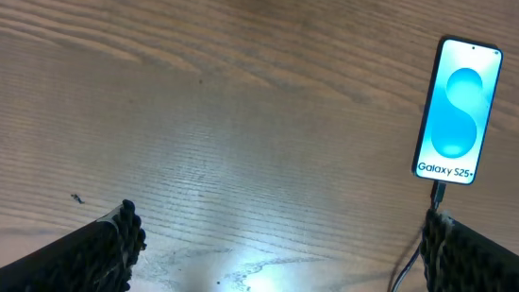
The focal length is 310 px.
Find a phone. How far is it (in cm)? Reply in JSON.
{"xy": [464, 77], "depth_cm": 33.7}
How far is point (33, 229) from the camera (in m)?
0.307
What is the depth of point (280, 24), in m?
0.316
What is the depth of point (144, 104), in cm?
30.7
